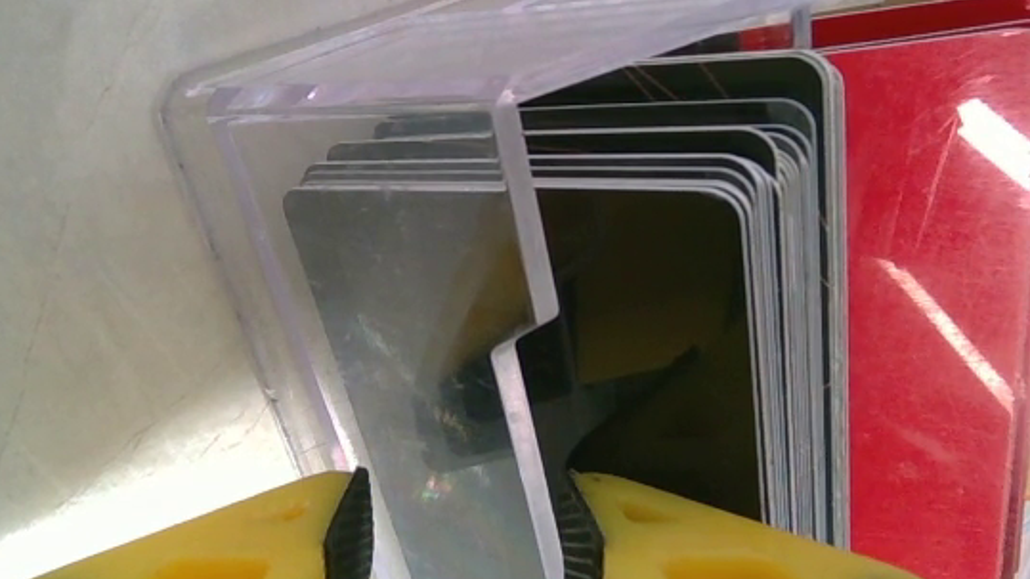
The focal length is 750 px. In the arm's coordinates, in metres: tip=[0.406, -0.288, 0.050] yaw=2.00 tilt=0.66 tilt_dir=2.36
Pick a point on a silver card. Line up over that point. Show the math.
Silver card: pixel (411, 320)
Going straight down, the gripper lands at: (463, 511)
Offset right in the image ≈ -0.007 m
Offset up in the image ≈ 0.026 m
Image right, in the arm's axes = (cos(yaw), sin(yaw)) = (cos(2.00), sin(2.00)) = (-0.416, 0.909)
Image up, in the arm's axes = (-sin(yaw), cos(yaw)) = (-0.909, -0.416)
Move = offset right · image right + offset up · image up = -0.007 · (-0.416, 0.909) + 0.026 · (-0.909, -0.416) = (-0.021, -0.017) m
New position = tip + move = (0.406, -0.288) + (-0.021, -0.017) = (0.385, -0.305) m
Distance to move = √((-0.021)² + (-0.017)²) = 0.027 m
Lined up already (within 0.02 m)? 0.027 ≥ 0.02, so no
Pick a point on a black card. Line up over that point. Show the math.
Black card: pixel (658, 341)
Going straight down, the gripper lands at: (463, 511)
Offset right in the image ≈ 0.008 m
Offset up in the image ≈ 0.028 m
Image right, in the arm's axes = (cos(yaw), sin(yaw)) = (cos(2.00), sin(2.00)) = (-0.416, 0.909)
Image up, in the arm's axes = (-sin(yaw), cos(yaw)) = (-0.909, -0.416)
Move = offset right · image right + offset up · image up = 0.008 · (-0.416, 0.909) + 0.028 · (-0.909, -0.416) = (-0.029, -0.004) m
New position = tip + move = (0.406, -0.288) + (-0.029, -0.004) = (0.377, -0.292) m
Distance to move = √((-0.029)² + (-0.004)²) = 0.029 m
Lined up already (within 0.02 m)? 0.029 ≥ 0.02, so no
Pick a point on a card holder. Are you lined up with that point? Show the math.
Card holder: pixel (430, 37)
Going straight down, the gripper lands at: (463, 511)
Offset right in the image ≈ 0.011 m (measured in the arm's xy plane; from this camera angle, the point appears left of the landing spot)
Offset up in the image ≈ 0.058 m
Image right, in the arm's axes = (cos(yaw), sin(yaw)) = (cos(2.00), sin(2.00)) = (-0.416, 0.909)
Image up, in the arm's axes = (-sin(yaw), cos(yaw)) = (-0.909, -0.416)
Move = offset right · image right + offset up · image up = 0.011 · (-0.416, 0.909) + 0.058 · (-0.909, -0.416) = (-0.057, -0.014) m
New position = tip + move = (0.406, -0.288) + (-0.057, -0.014) = (0.349, -0.302) m
Distance to move = √((-0.057)² + (-0.014)²) = 0.059 m
Lined up (within 0.02 m)? 0.059 ≥ 0.02, so no
